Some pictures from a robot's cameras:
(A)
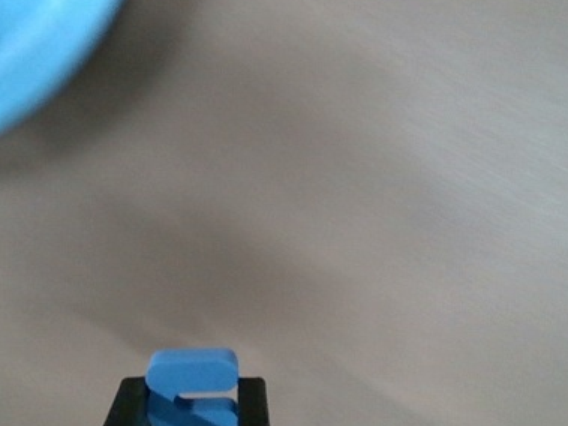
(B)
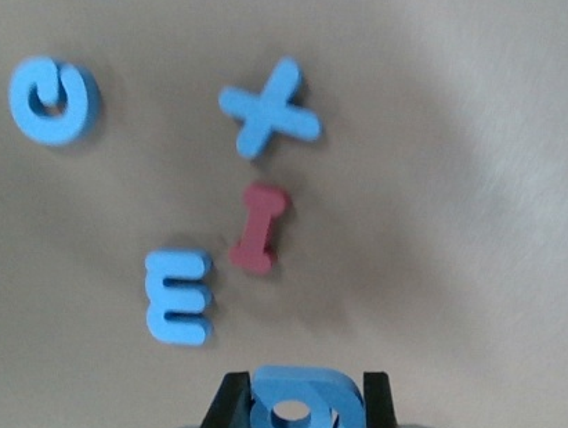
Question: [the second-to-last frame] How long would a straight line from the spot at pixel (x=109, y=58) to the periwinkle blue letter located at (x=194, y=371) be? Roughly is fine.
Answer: roughly 4 inches

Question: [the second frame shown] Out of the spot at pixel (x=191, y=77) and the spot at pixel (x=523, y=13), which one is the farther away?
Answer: the spot at pixel (x=191, y=77)

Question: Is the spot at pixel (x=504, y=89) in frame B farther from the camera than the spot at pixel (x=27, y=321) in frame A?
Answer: no

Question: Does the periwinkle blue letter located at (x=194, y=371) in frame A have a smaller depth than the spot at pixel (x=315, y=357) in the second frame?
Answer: yes

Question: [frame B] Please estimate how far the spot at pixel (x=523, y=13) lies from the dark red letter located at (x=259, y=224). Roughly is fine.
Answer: roughly 5 inches

